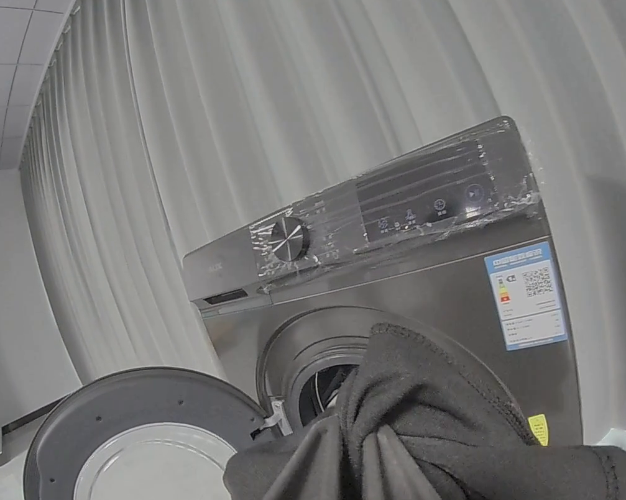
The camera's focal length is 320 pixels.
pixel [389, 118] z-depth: 0.843 m.
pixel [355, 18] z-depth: 0.792 m.
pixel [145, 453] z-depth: 0.422 m.
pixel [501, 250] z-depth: 0.296 m.
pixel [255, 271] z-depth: 0.488 m.
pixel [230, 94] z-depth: 1.035 m.
